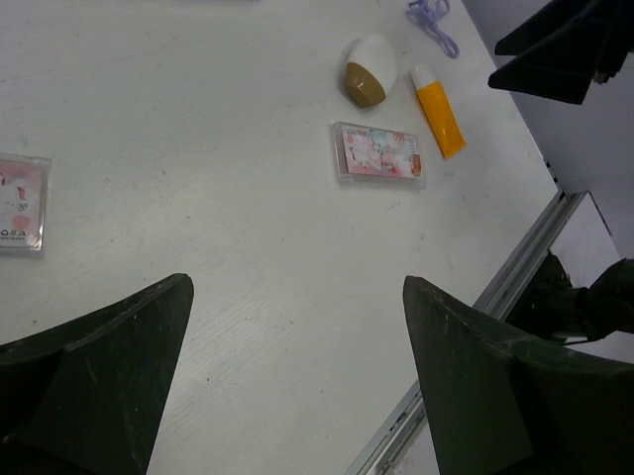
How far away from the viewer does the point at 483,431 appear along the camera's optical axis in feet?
0.266

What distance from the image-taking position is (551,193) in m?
0.614

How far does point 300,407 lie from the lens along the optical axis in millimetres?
323

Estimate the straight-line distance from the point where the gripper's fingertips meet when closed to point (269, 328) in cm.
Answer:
18.3

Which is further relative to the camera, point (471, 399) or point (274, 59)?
point (274, 59)

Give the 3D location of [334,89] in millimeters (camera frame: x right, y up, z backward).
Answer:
(26, 160, -409)

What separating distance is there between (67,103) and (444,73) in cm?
45.0

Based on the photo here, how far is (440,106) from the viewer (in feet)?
1.533

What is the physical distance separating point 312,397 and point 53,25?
13.68 inches

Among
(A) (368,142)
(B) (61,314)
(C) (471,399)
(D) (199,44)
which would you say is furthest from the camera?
(A) (368,142)

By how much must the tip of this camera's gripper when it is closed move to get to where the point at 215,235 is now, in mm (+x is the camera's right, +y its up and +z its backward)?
(-70, 22, -162)

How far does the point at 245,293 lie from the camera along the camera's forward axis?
0.316 metres

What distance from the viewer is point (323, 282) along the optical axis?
1.171ft

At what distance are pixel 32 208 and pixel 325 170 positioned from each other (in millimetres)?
241

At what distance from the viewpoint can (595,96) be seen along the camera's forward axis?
590mm

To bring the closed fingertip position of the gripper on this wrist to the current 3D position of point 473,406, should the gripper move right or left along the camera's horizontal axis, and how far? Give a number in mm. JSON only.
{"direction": "right", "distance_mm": 42}

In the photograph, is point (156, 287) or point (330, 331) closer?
point (156, 287)

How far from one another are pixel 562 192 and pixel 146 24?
678mm

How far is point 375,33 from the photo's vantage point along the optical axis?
1.518 ft

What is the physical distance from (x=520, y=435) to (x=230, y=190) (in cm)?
28.9

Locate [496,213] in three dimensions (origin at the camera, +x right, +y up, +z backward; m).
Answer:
(0.253, 0.038, -0.523)

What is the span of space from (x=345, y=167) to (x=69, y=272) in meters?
0.249

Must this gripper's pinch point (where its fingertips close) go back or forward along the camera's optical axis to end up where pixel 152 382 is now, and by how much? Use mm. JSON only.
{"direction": "back", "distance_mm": 34}

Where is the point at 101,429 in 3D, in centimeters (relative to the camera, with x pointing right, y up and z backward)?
(-4.8, -4.4, -8.9)

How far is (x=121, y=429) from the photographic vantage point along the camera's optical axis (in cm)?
9.7

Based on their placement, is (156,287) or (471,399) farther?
(156,287)

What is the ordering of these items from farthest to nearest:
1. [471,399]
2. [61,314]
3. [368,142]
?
[368,142] > [61,314] > [471,399]
